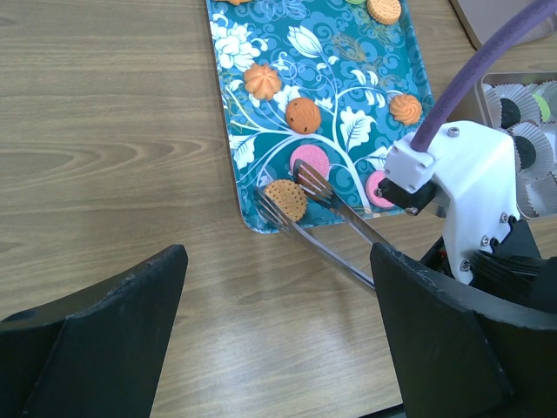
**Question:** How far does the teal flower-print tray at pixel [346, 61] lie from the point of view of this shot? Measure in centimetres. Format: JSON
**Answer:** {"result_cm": 41.6}

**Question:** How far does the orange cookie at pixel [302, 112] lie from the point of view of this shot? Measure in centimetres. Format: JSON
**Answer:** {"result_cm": 37.7}

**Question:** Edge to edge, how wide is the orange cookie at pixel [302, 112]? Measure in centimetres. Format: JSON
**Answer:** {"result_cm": 4.0}

